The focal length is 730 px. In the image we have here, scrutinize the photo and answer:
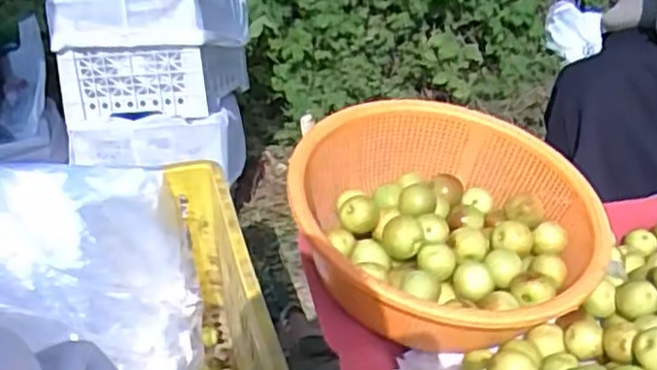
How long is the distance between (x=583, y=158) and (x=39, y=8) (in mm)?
1322

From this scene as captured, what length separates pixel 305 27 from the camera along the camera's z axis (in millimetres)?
2017

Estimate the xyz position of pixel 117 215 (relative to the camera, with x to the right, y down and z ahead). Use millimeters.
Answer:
(-286, 41, 1000)

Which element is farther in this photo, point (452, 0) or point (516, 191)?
point (452, 0)

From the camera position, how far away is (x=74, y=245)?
0.95 m

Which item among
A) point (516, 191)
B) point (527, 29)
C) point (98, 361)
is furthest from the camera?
point (527, 29)

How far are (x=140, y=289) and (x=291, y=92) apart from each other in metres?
1.14

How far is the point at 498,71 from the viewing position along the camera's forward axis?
210.6cm

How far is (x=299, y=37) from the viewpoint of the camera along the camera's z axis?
2030 millimetres

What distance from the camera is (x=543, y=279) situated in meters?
0.59

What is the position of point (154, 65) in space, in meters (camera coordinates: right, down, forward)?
(-0.332, -0.228, 1.398)

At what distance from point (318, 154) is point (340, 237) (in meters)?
0.08

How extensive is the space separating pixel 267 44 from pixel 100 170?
1118 millimetres

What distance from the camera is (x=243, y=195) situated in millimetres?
1616

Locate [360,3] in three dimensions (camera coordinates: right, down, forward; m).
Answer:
(0.091, -0.525, 2.096)

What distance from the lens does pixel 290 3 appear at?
6.690 ft

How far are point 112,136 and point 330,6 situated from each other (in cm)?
89.4

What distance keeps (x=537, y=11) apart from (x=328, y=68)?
2.125 feet

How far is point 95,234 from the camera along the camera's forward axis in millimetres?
974

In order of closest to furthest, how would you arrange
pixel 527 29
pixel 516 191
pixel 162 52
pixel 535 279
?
pixel 535 279 → pixel 516 191 → pixel 162 52 → pixel 527 29

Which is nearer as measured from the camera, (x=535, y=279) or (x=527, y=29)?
(x=535, y=279)

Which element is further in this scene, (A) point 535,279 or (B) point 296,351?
(B) point 296,351

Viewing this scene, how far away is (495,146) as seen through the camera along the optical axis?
0.71 meters
